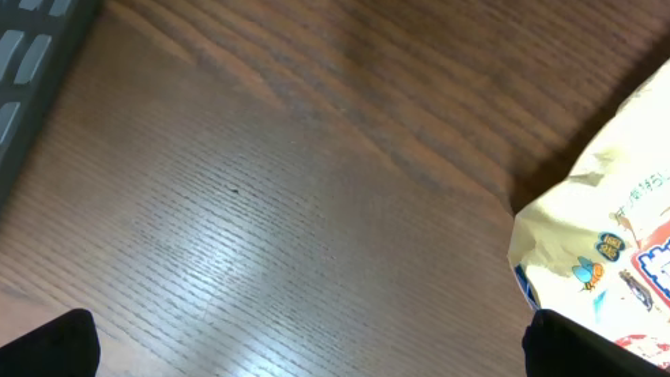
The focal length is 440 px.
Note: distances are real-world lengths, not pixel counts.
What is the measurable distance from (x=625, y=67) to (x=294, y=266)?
0.703ft

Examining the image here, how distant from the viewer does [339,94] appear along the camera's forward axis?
0.249 metres

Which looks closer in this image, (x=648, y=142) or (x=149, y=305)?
(x=648, y=142)

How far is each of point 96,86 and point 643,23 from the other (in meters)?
0.305

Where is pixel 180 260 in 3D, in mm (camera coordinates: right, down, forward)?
(-95, 44, 266)

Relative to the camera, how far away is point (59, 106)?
0.817ft

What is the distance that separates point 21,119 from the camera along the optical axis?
0.215m

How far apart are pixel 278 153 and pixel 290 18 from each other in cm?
7.5

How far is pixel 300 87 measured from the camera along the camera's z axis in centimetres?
24.8

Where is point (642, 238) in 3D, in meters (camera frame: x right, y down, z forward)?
(0.158, 0.026, 0.237)

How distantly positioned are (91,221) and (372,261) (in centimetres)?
17.3

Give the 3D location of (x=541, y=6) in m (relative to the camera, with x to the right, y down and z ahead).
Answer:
(0.110, -0.098, 0.241)

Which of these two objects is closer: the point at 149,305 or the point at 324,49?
the point at 324,49

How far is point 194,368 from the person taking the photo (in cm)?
27.9

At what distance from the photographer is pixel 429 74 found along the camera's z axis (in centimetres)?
24.7

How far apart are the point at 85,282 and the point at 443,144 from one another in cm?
23.5

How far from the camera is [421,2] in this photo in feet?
0.788

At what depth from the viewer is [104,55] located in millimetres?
244

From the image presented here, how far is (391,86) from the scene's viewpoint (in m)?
0.248
